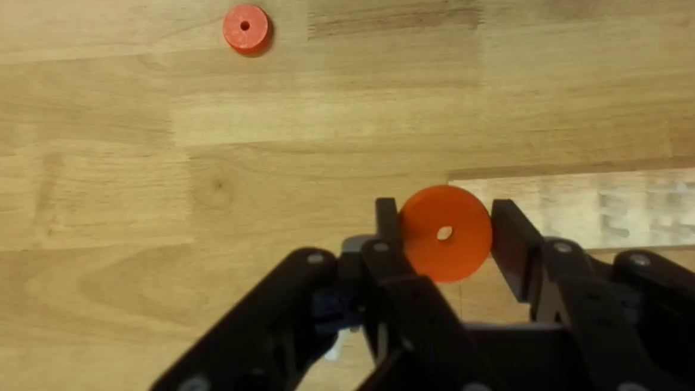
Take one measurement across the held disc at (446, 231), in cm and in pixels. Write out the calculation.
Real size ~ 3.7 cm
Endpoints: (442, 184), (451, 282)
Size in the image = sqrt((451 - 442)**2 + (282 - 184)**2) = 98 px
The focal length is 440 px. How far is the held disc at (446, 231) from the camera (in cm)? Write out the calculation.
Depth = focal length * real size / size in the image = 440 * 3.7 / 98 = 16.6 cm
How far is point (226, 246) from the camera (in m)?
0.339
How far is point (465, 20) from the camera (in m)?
0.335
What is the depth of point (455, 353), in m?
0.077
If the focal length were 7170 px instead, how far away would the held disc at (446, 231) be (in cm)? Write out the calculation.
Depth = focal length * real size / size in the image = 7170 * 3.7 / 98 = 270.7 cm
